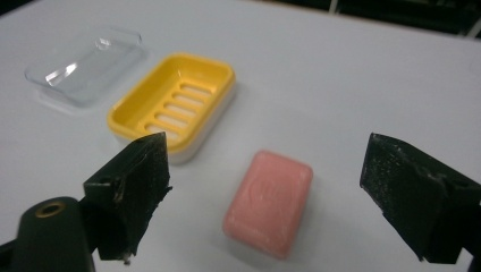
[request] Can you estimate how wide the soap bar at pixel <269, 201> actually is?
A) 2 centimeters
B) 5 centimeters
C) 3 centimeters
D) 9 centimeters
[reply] B
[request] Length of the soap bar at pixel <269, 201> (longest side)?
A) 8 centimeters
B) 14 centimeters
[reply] A
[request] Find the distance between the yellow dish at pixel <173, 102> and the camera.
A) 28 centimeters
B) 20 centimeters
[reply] A
